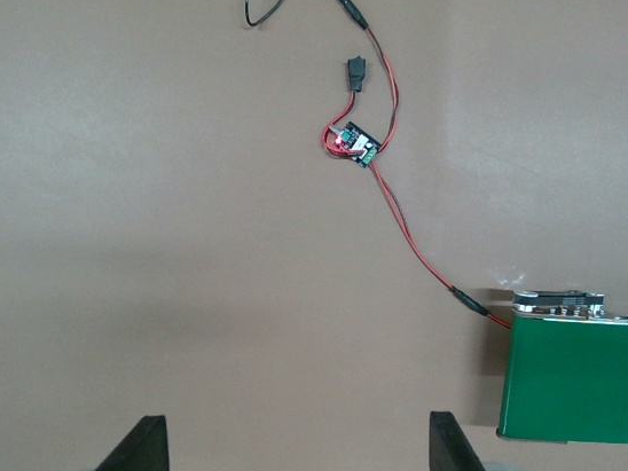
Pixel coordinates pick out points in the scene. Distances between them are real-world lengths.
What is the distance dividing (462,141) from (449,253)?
141 millimetres

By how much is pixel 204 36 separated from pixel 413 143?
28.4 cm

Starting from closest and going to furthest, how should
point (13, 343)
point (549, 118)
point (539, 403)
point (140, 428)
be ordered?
1. point (140, 428)
2. point (539, 403)
3. point (549, 118)
4. point (13, 343)

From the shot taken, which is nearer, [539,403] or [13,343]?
[539,403]

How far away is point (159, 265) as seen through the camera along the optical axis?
1.877ft

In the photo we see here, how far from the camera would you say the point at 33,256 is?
57.4cm

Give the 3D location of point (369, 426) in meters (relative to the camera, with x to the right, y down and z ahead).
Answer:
(0.075, 0.259, 0.585)

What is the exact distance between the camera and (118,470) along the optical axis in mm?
114

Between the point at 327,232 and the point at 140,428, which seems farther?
the point at 327,232

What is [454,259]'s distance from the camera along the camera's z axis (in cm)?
56.4

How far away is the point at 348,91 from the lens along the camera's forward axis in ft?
1.80

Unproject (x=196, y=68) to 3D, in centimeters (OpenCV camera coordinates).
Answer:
(-14.2, -20.2, 55.0)

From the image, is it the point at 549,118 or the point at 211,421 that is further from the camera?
the point at 211,421

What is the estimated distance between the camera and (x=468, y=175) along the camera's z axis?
55.4 cm

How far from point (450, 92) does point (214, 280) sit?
14.85 inches

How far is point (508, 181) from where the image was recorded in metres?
0.55

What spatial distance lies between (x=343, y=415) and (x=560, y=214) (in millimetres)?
386

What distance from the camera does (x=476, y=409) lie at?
1.902 ft

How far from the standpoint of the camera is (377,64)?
0.55 meters

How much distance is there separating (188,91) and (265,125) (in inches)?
4.00

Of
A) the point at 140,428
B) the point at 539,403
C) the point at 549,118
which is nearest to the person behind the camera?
the point at 140,428

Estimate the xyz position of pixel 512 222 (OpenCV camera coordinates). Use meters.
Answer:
(0.254, -0.016, 0.558)

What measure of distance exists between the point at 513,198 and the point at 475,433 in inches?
12.58
